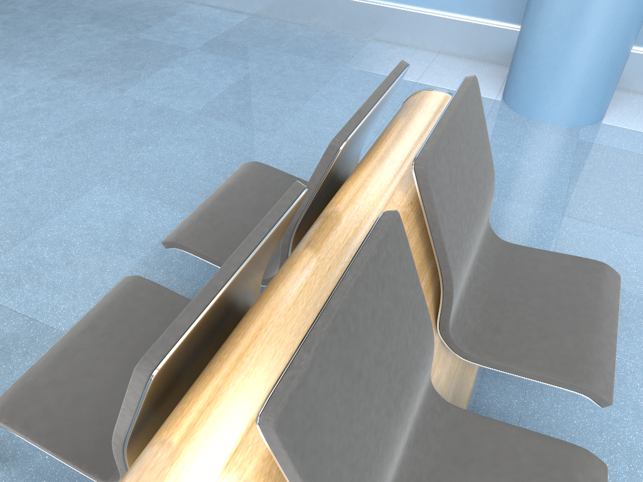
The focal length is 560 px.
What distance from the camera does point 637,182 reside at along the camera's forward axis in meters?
2.71

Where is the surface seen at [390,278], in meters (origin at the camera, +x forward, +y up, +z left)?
(0.99, -0.07, -0.12)

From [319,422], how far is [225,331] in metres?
0.50

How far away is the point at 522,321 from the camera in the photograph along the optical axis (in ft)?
4.90

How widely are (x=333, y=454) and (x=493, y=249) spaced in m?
1.07

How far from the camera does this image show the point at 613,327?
1.49 meters

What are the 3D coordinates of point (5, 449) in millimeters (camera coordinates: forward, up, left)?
(1584, -592, 898)

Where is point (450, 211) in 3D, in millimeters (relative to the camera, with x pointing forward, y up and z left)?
(1276, 67, -296)

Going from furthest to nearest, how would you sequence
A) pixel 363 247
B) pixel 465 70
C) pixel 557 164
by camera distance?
pixel 465 70, pixel 557 164, pixel 363 247

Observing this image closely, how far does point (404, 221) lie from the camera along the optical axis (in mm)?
1228

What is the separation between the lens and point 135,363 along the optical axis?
1347 mm

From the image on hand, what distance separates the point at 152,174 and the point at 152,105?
70 centimetres

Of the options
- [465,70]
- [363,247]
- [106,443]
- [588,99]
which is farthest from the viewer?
[465,70]

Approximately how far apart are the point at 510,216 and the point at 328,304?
1.84 metres

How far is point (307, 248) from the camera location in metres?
1.11

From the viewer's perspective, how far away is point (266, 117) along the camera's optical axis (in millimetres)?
3074

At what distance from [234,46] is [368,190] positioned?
291 cm

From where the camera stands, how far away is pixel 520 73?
3.10m

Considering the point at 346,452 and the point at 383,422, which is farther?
the point at 383,422

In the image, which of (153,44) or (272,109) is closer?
(272,109)

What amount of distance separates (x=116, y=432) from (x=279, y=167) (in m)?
1.91

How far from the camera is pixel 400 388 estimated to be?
1021 mm

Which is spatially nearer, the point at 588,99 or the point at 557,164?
the point at 557,164
